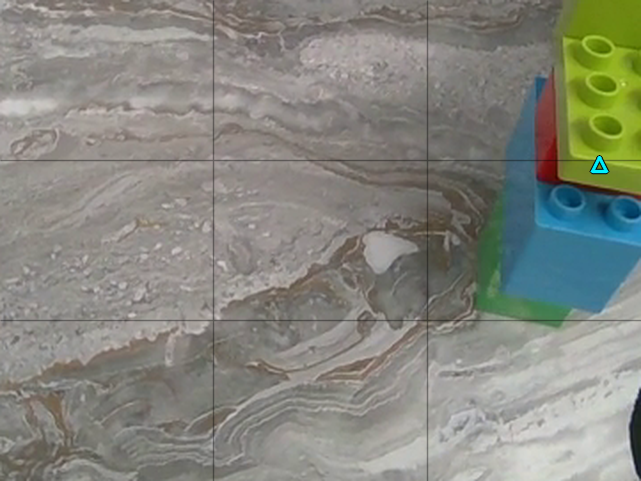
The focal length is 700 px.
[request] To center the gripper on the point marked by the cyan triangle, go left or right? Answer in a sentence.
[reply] To line up with the point marked by the cyan triangle, the gripper must shift right.
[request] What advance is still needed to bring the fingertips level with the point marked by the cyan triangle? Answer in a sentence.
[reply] Counting only the direction the gripper points, the point marked by the cyan triangle is ahead of the jaw tips by 88 mm.
